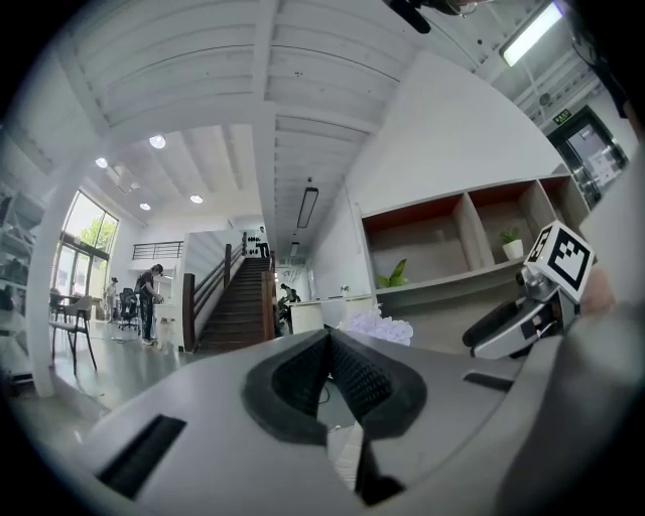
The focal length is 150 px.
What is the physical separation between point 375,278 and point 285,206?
2.730 m

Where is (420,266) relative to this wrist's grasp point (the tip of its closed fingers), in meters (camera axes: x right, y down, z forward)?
(0.303, -0.023, 0.338)

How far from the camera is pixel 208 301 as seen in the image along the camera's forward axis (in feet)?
8.415

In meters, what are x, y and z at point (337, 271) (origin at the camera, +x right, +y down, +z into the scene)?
(0.218, 0.262, 2.762)

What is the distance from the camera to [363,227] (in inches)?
16.39

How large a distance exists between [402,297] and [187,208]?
313.48 inches

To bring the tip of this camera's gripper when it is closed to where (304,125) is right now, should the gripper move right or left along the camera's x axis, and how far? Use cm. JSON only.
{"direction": "left", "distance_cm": 23.5}

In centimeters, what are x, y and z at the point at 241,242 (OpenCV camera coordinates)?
(-335.6, -60.1, 562.2)

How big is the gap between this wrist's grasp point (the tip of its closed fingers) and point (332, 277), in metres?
2.964

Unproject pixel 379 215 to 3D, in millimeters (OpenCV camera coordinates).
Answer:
(155, -121, 414)

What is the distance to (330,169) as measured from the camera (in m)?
2.061

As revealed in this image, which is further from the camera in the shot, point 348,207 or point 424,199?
point 348,207

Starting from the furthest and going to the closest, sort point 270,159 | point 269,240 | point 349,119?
point 269,240
point 270,159
point 349,119

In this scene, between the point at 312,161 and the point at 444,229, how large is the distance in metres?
1.986

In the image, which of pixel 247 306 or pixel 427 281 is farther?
pixel 247 306

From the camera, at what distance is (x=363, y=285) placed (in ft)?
6.220

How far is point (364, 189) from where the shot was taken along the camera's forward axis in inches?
68.65

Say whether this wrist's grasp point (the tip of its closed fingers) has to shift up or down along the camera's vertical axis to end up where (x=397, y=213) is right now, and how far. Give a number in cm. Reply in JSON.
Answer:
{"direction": "up", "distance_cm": 18.1}

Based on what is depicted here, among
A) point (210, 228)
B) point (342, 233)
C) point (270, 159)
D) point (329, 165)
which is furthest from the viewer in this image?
point (210, 228)

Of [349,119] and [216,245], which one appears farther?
[216,245]

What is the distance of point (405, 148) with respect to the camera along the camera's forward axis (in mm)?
1046

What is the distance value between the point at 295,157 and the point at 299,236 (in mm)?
2413

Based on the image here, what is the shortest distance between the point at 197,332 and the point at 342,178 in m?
3.517

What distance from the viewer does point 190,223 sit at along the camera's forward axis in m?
5.067

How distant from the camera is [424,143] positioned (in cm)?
86.3

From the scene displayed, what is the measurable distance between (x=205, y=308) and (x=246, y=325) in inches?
35.01

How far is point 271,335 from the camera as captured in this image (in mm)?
2136
